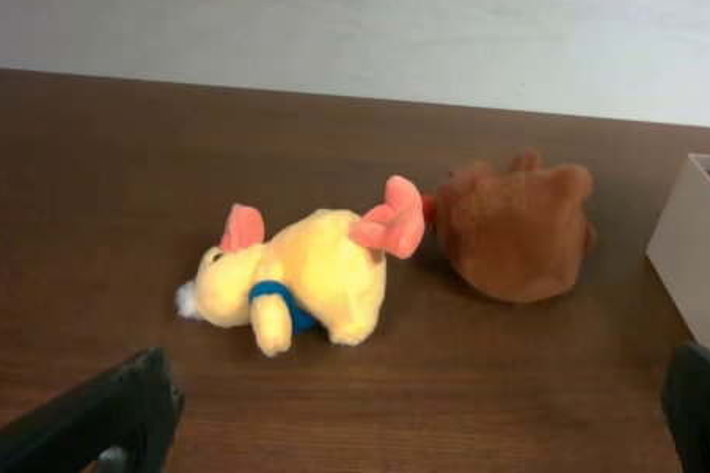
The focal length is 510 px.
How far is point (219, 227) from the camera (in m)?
0.39
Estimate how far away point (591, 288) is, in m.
0.38
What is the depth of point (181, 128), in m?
0.52
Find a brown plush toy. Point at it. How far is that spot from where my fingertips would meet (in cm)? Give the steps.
Where the fingertips would meet: at (421, 372), depth ≈ 9.5 cm
Brown plush toy: at (506, 216), depth ≈ 32.8 cm
Ahead = object depth − fingertip depth = 32.8 − 9.5 = 23.3 cm
Right of the fingertips ≈ 5.2 cm
Down from the fingertips ≈ -1.8 cm
Straight-line distance = √(ahead² + right² + down²) = √(23.3² + 5.2² + (-1.8)²) = 23.9 cm
